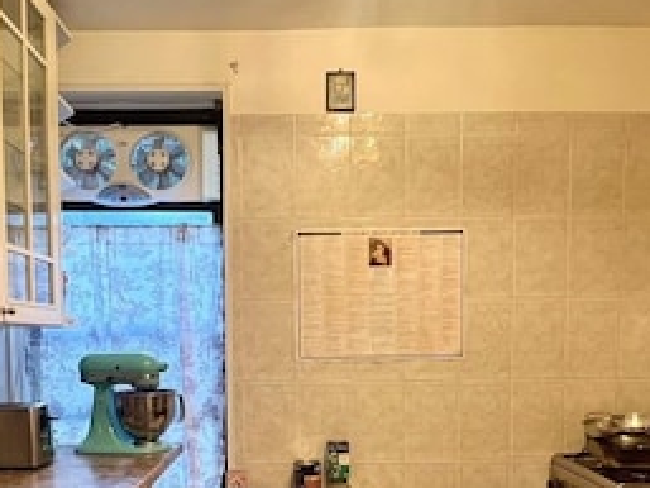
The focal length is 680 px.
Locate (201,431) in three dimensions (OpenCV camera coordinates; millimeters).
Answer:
(-506, 766, 2624)

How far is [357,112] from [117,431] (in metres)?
1.44

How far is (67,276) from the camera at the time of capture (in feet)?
8.81

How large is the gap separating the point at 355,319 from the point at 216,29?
118cm

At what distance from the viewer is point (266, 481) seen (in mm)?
2467

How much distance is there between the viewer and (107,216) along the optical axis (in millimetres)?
2783

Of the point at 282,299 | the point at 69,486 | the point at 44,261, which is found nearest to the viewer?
the point at 69,486

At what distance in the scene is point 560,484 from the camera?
7.83ft

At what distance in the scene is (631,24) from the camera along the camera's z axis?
271cm

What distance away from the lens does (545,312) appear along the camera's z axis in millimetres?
2590

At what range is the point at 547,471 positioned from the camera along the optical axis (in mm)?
2492

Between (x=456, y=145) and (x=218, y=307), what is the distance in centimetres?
109

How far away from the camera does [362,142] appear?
8.62 ft

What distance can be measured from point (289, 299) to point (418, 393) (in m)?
0.60

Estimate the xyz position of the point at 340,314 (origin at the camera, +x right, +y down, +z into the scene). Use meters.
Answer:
(0.05, 0.29, 2.55)

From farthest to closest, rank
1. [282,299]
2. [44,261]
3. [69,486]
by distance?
1. [282,299]
2. [44,261]
3. [69,486]

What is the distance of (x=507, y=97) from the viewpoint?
106 inches

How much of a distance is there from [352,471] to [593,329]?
106 centimetres

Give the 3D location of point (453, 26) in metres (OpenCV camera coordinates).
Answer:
(0.46, -0.75, 2.69)

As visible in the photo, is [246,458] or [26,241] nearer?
[26,241]

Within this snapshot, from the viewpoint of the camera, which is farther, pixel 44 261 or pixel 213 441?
pixel 213 441

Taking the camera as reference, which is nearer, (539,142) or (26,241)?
(26,241)

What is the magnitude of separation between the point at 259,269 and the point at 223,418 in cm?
61
